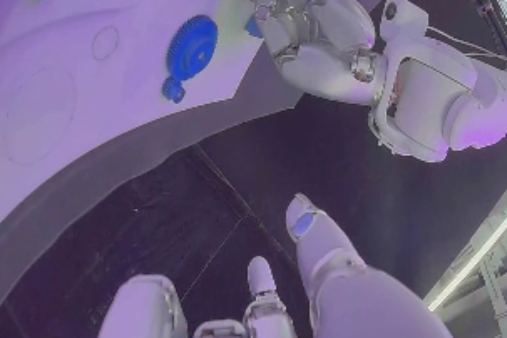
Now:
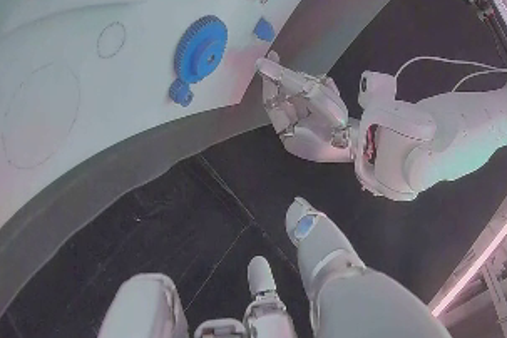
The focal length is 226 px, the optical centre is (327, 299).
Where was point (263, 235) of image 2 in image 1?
[260, 225]
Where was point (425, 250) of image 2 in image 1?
[422, 243]
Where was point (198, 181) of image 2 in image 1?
[195, 172]
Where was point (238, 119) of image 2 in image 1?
[233, 112]
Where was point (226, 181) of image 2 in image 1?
[223, 172]
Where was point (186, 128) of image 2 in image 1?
[181, 121]
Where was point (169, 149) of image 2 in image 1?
[164, 142]
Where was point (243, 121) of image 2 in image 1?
[237, 114]
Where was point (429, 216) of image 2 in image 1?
[426, 210]
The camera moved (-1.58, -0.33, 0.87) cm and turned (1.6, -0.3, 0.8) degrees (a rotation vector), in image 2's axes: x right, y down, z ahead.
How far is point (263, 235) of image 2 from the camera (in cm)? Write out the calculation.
Match in image 1: (260, 225)
Lens distortion: too large to triangulate
Depth: about 81.4 cm
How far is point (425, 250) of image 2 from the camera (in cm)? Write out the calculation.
Match in image 1: (422, 243)
Lens distortion: too large to triangulate
Depth: about 123.6 cm
